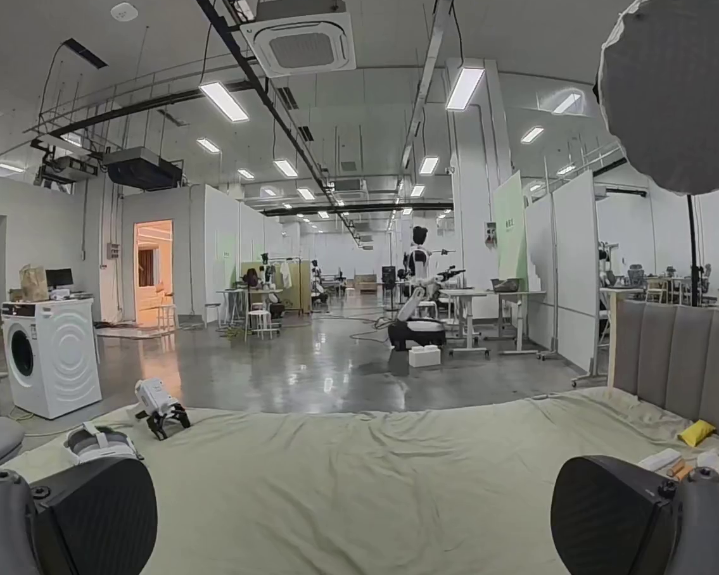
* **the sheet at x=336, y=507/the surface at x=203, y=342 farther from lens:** The surface at x=203, y=342
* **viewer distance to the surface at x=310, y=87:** 6.90 m
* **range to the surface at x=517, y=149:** 7.56 m
